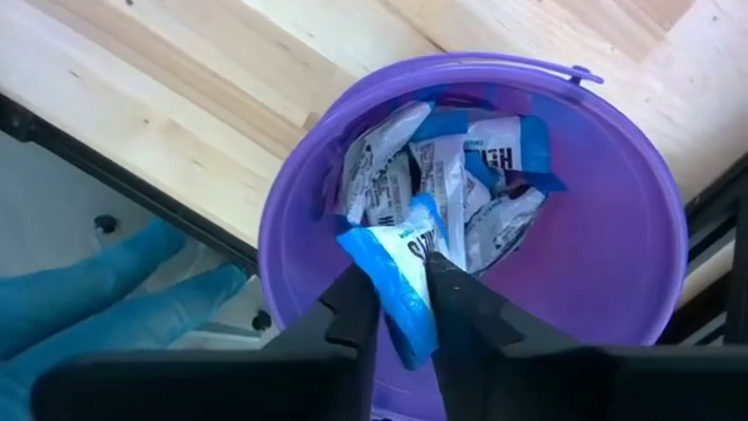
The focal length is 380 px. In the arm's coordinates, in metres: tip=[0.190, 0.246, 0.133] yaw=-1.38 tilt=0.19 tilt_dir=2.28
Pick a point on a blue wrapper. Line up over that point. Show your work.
Blue wrapper: pixel (388, 250)
Spot straight below the gripper: (408, 275)
Offset right in the image ≈ -0.004 m
Offset up in the image ≈ 0.017 m
Image right, in the arm's axes = (cos(yaw), sin(yaw)) = (cos(-1.38), sin(-1.38)) = (0.190, -0.982)
Image up, in the arm's axes = (-sin(yaw), cos(yaw)) = (0.982, 0.190)
Move = offset right × image right + offset up × image up = -0.004 × (0.190, -0.982) + 0.017 × (0.982, 0.190) = (0.016, 0.007) m
New position = tip + move = (0.190, 0.246) + (0.016, 0.007) = (0.206, 0.253) m
Distance to move = √(0.016² + 0.007²) = 0.017 m
Lined up before moving (within 0.02 m)? 0.017 < 0.02, so yes
